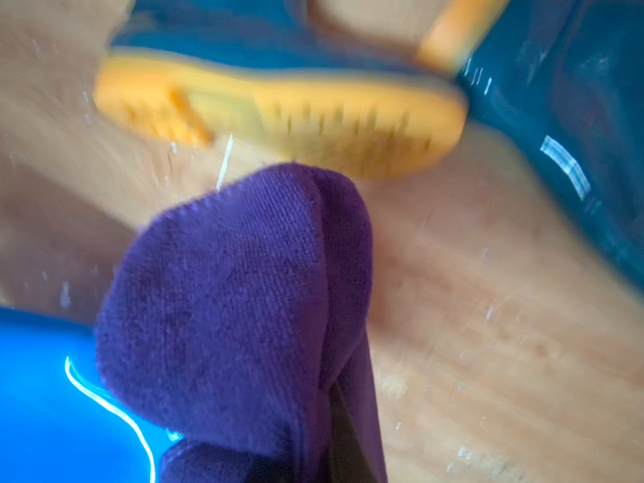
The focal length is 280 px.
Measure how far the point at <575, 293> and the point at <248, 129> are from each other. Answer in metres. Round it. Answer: About 0.26 metres.
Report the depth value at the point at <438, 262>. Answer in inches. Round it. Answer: About 9 inches.
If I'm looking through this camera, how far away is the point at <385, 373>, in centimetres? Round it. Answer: About 22 centimetres.
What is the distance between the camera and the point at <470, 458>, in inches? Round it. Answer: About 9 inches.
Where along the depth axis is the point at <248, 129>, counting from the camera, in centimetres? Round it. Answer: About 18 centimetres.
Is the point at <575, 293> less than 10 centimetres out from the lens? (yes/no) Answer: No.
